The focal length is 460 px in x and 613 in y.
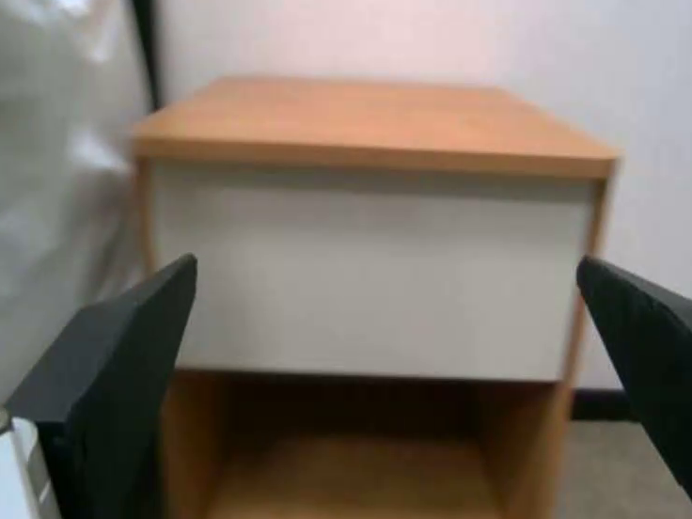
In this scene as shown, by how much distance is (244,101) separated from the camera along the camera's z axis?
0.480 m

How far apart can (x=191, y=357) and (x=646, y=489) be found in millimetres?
728

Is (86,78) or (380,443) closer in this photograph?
(86,78)

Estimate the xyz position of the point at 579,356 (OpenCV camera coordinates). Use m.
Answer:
(0.209, 0.065, 0.409)

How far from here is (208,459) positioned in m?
0.557

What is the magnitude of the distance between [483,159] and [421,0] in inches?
14.21

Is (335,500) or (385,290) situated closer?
(385,290)

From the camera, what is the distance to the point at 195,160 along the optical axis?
1.140 ft

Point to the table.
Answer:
(371, 123)

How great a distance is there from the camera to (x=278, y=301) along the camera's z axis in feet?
1.293

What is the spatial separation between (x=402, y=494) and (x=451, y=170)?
1.251 ft

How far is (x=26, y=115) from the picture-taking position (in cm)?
22.1

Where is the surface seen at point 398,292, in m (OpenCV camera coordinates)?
(0.044, 0.021, 0.390)

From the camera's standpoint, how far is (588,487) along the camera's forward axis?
0.730m

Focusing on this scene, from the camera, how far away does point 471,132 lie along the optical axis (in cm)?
39.6

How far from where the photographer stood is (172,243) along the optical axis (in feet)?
1.248

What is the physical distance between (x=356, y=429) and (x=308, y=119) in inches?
15.77
